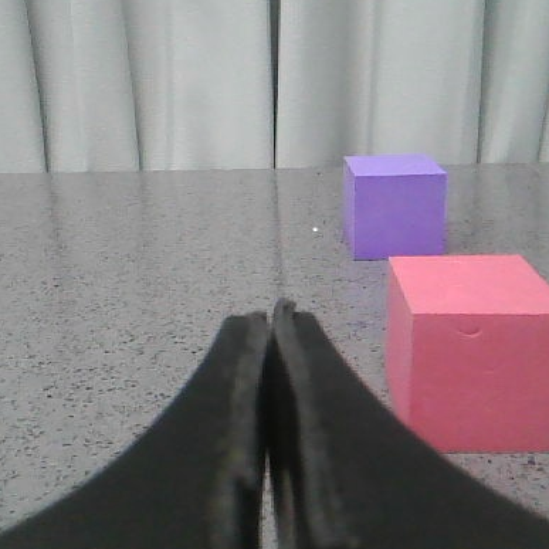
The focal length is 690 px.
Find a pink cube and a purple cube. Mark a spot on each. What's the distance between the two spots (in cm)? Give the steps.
Pink cube: at (480, 329), depth ≈ 26.2 cm
Purple cube: at (395, 193), depth ≈ 46.3 cm
Offset across the image ≈ 5.3 cm
Depth offset = 46.3 − 26.2 = 20.1 cm
Straight-line distance = √(offset across the image² + depth offset²) = √(5.3² + 20.1²) = 20.8 cm
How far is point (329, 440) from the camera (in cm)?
7.7
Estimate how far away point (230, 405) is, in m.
0.09
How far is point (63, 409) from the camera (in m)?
0.32
